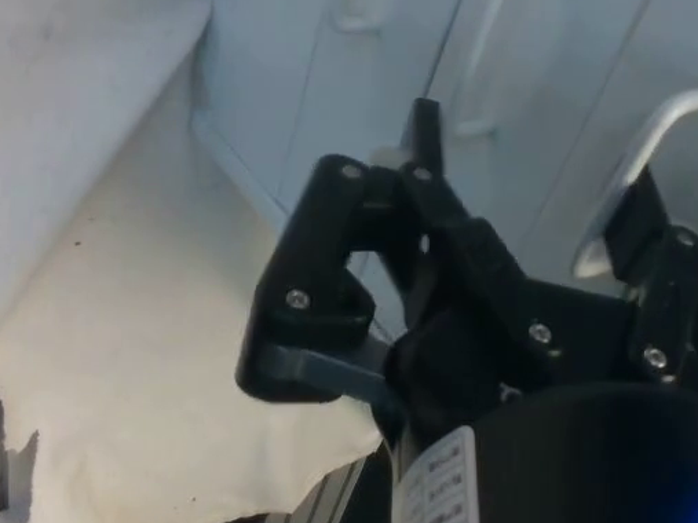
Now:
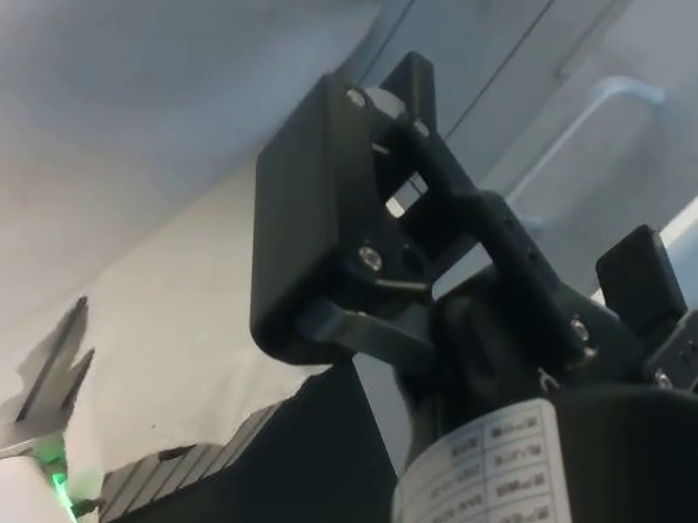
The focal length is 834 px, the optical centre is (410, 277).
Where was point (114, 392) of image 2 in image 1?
[111, 471]
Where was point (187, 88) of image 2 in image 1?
out of view
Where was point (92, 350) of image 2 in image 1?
[36, 432]
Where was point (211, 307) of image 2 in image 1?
[187, 370]
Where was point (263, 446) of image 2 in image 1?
[363, 507]
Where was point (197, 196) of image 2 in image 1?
[43, 254]
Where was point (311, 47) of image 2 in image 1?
[123, 63]
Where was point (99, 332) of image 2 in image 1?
[36, 412]
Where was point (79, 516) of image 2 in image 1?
out of view
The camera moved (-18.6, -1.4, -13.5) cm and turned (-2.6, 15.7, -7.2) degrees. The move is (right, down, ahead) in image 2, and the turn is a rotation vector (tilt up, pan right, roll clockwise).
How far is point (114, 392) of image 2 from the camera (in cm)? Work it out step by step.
Match in image 1: (111, 471)
Lens distortion: small
Corrected for the turn = (111, 471) rotated by (2.6, -15.7, 7.2) degrees = (-203, 398)
Shift in x = -203 - 114 = -317 px
Pixels from centre = -203 - 410 = -613 px
Depth = (focal length × move right - pixels from centre × move ahead) / shift = (834 × (-18.6) - (-613) × (-13.5)) / (-317) = (-15512.4 - 8275.5) / (-317) = -23787.9 / (-317) = 75.0 cm
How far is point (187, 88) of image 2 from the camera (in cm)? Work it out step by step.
Match in image 1: out of view, so can't triangulate
Estimated depth ≈ 48.0 cm
